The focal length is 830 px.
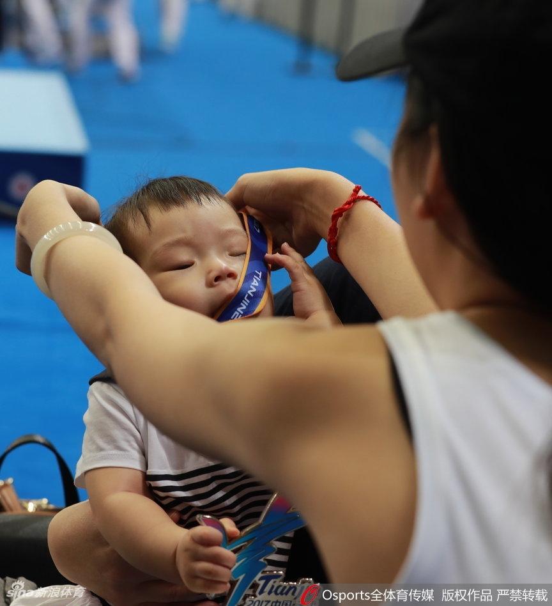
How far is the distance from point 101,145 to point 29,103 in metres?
0.93

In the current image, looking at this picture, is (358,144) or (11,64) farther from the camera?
(11,64)

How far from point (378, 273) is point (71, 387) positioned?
1.79 meters

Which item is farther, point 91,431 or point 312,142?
point 312,142

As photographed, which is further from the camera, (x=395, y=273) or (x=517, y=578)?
(x=395, y=273)

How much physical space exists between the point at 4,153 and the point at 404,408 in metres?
3.26

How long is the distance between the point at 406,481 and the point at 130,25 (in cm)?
726

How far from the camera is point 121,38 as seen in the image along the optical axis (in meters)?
7.05

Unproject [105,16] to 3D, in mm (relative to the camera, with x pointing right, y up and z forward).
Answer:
(-1498, 2511, 7293)

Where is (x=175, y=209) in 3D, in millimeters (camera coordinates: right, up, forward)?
(-141, 131, 1164)

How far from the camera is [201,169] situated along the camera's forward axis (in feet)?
15.5

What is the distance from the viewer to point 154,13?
37.6 ft

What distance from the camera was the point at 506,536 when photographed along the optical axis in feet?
1.92

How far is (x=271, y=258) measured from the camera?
1.21 meters

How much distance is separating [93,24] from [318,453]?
932cm

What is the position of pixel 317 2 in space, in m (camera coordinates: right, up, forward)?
(0.49, 3.56, 9.85)

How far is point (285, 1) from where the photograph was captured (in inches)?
436

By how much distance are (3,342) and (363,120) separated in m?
4.17

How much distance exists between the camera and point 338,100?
7094 mm

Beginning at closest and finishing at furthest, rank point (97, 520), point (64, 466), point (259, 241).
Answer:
point (97, 520) → point (259, 241) → point (64, 466)

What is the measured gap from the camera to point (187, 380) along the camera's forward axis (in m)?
0.67

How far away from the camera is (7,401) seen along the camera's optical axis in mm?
2596

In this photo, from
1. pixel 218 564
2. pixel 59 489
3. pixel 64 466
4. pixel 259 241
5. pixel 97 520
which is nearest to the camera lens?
pixel 218 564
